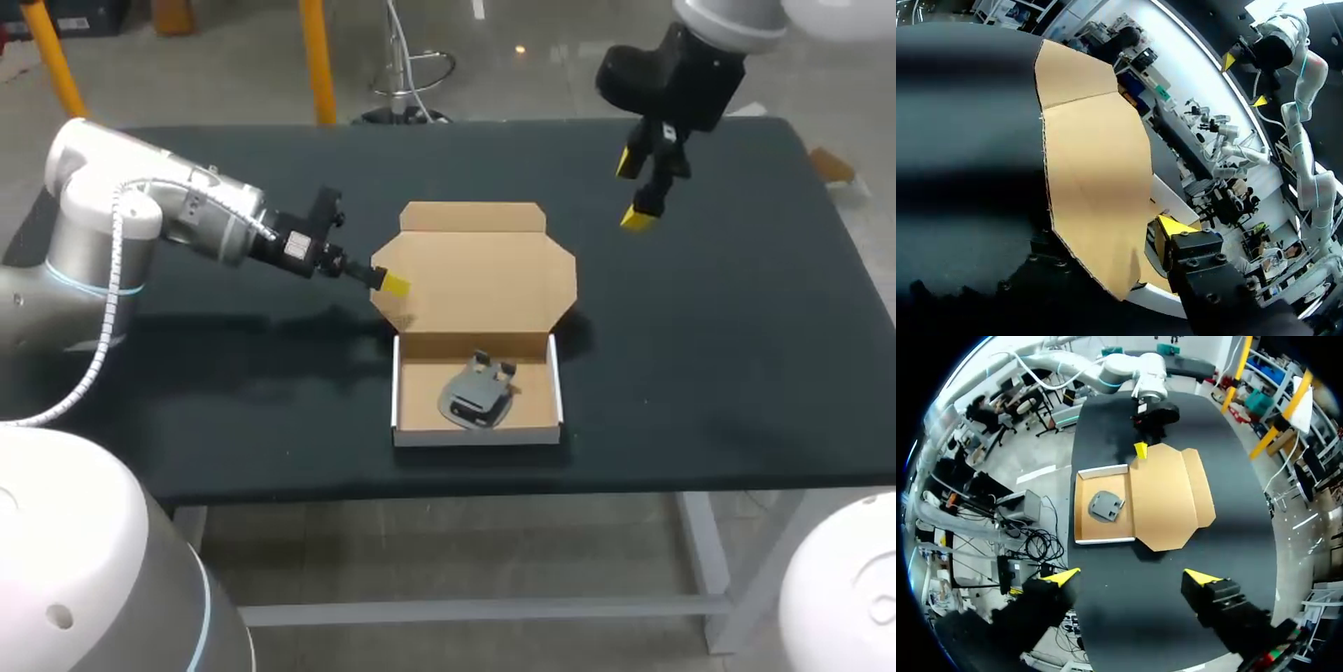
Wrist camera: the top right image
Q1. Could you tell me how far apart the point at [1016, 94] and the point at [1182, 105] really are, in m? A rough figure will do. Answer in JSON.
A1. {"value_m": 4.84}

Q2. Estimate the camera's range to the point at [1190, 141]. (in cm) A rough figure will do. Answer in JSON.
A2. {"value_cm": 164}

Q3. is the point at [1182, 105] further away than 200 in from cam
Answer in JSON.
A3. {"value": false}

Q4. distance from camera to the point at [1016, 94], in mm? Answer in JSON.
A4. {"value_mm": 206}

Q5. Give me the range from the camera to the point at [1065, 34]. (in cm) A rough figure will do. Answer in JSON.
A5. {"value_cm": 326}

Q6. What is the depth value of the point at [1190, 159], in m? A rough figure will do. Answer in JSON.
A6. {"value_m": 1.35}

